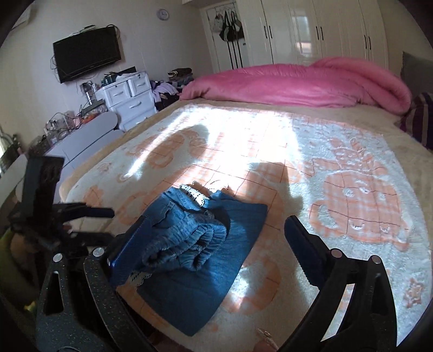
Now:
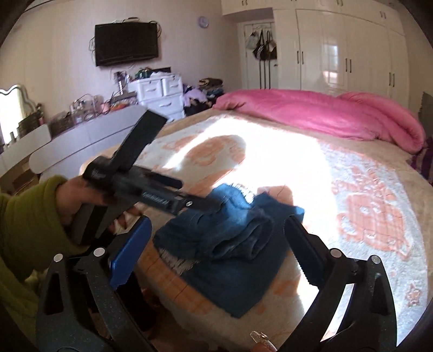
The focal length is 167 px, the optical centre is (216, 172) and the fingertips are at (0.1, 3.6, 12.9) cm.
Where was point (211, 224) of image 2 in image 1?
[153, 234]
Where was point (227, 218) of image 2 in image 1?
[171, 226]
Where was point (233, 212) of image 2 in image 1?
[179, 218]
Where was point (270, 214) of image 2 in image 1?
[224, 216]
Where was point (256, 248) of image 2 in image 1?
[203, 257]
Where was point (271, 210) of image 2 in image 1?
[225, 211]
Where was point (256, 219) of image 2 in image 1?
[204, 224]
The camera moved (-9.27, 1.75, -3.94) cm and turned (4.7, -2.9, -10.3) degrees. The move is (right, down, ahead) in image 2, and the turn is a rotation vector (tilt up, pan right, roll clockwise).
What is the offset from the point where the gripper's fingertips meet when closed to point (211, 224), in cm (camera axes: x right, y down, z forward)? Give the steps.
Match in image 1: (153, 234)
Lens distortion: too large to triangulate
Estimated depth ≈ 28.1 cm
Right of the camera ≈ -0.9 cm
Down from the camera ≈ 9.2 cm
From the fingertips = (right, down, depth) - fingertips = (-0.9, 9.2, 28.1) - (0.1, 3.6, 12.9) = (-1.0, 5.6, 15.2) cm
Would the fingertips close on that exact spot? no
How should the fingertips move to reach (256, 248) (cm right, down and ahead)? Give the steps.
Match in image 1: (203, 257)
Lens distortion: too large to triangulate
Estimated depth ≈ 24.1 cm
Right of the camera ≈ 6.4 cm
Down from the camera ≈ 12.2 cm
From the fingertips = (right, down, depth) - fingertips = (6.4, 12.2, 24.1) - (0.1, 3.6, 12.9) = (6.3, 8.6, 11.2) cm
Would the fingertips close on that exact spot? no
